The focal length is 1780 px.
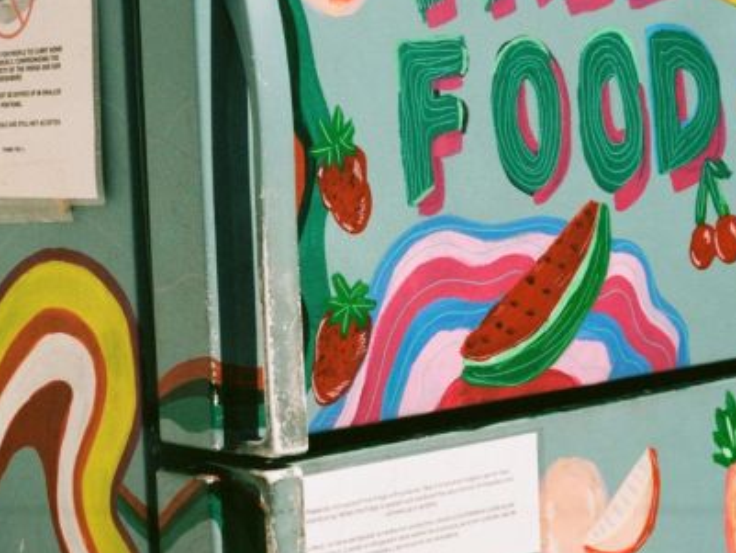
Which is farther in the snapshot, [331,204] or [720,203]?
[720,203]

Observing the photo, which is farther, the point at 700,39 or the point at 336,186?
the point at 700,39

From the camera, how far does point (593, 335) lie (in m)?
2.46

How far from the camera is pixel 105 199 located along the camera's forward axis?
7.19ft

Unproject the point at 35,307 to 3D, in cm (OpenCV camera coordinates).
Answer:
(-43, 4, 230)

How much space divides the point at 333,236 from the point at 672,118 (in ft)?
2.17

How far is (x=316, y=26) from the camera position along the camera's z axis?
213cm

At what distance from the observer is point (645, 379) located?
8.52 feet

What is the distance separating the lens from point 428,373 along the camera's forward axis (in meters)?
2.26

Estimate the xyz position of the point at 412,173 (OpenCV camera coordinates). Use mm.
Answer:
(55, -129, 2235)

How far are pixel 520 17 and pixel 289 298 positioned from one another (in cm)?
55

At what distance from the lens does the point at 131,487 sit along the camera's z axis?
2.19 m

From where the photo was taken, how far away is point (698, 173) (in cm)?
261

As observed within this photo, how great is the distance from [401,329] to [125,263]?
1.15ft

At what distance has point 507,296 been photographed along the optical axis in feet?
7.73

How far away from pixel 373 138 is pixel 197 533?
1.72 ft

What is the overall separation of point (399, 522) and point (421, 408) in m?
0.14

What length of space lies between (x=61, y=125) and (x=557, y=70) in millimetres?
666

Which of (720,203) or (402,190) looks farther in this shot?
(720,203)

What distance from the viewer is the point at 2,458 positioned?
7.80ft

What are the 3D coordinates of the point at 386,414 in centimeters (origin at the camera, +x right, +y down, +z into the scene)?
(2, 17, 222)
